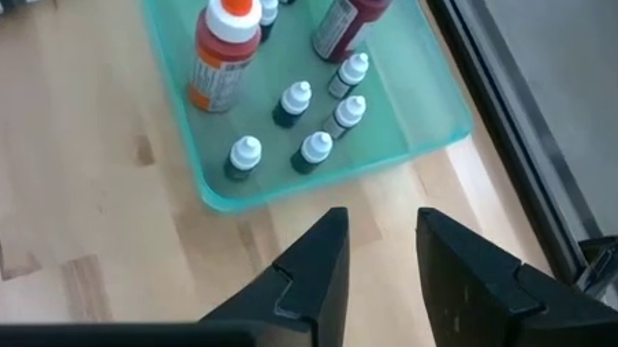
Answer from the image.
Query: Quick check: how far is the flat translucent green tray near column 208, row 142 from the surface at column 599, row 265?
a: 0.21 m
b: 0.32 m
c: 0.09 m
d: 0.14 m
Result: b: 0.32 m
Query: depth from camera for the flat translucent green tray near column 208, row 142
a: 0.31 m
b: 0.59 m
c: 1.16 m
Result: a: 0.31 m
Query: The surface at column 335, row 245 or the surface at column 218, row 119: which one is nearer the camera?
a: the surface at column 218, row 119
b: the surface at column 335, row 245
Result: b: the surface at column 335, row 245
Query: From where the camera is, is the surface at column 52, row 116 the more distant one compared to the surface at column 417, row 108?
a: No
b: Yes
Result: a: No
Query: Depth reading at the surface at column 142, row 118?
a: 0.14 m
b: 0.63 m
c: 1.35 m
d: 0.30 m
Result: d: 0.30 m
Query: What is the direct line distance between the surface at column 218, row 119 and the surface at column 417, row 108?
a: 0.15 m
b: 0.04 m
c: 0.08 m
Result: a: 0.15 m
